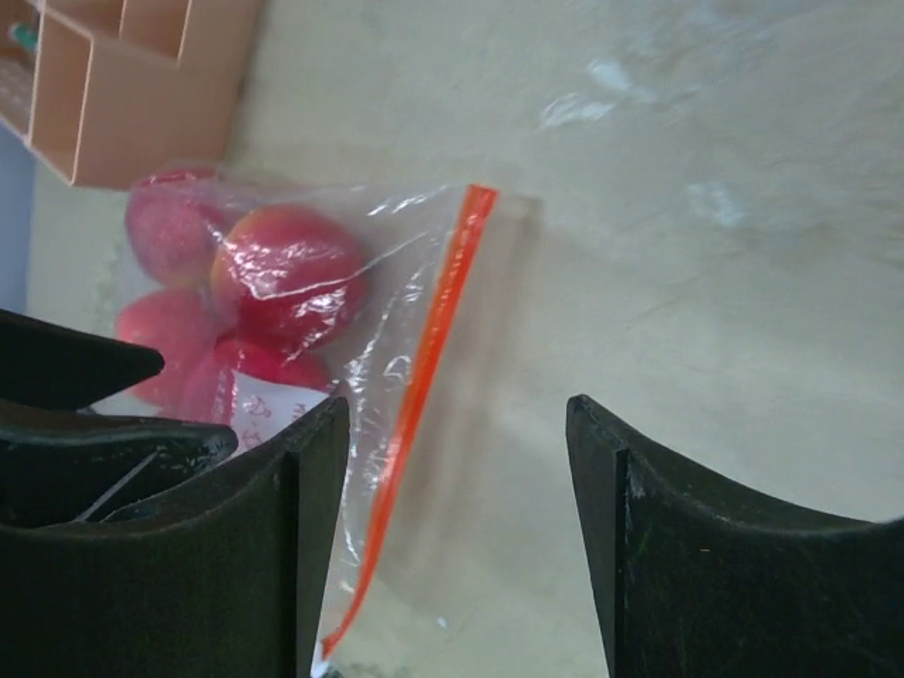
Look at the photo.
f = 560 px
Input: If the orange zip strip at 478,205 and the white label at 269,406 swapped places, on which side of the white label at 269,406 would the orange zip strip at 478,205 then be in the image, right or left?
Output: Left.
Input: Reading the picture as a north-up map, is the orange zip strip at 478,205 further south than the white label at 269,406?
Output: No.
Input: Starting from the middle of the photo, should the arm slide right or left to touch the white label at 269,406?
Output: Left.
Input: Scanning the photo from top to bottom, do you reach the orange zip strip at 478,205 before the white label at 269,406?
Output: Yes.
